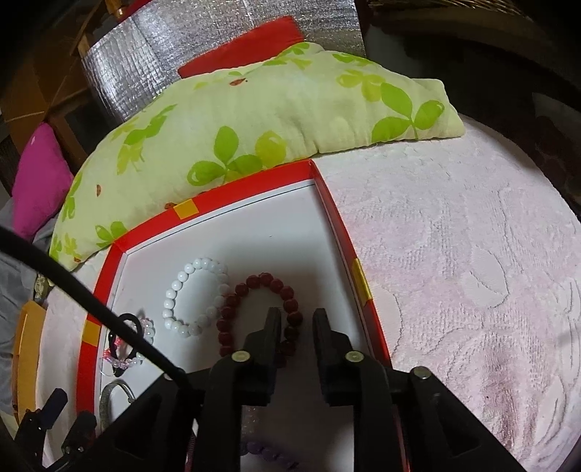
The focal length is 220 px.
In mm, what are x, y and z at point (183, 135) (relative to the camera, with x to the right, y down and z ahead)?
(-129, -139, 209)

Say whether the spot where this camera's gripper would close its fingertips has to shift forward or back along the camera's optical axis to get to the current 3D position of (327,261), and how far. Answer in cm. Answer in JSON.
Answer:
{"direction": "forward", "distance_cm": 2.7}

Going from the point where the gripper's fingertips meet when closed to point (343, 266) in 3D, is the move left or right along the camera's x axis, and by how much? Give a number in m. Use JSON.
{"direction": "right", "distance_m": 0.033}

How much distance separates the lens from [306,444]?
0.09m

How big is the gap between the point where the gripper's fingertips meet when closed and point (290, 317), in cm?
0.5

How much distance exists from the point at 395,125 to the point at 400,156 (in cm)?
3.9

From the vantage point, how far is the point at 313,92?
0.637 ft

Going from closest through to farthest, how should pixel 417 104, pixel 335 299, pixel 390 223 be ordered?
pixel 335 299
pixel 390 223
pixel 417 104

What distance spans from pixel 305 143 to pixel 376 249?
14.7cm

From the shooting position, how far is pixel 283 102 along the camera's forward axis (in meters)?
0.20

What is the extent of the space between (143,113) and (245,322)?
1.419 feet

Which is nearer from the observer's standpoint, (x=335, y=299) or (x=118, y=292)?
(x=335, y=299)

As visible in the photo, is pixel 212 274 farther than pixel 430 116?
No

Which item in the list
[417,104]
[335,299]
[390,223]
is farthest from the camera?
[417,104]

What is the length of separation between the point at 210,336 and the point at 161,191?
19.6 cm

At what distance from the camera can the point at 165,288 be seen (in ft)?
0.59

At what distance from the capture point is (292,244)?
0.564 feet

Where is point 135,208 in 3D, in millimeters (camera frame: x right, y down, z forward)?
(-214, -64, 240)

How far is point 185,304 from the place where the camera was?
6.43 inches

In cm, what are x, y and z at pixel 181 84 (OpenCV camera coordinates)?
(-24.8, -37.6, 33.2)

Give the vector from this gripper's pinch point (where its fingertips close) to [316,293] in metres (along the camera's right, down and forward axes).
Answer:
(0.013, -0.012, 0.015)

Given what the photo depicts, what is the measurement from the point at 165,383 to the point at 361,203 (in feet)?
0.63

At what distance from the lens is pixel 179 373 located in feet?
0.20

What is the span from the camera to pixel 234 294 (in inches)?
6.07

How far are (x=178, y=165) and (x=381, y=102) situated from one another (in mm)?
245

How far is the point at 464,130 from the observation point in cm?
21.6

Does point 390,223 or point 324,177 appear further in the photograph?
point 324,177
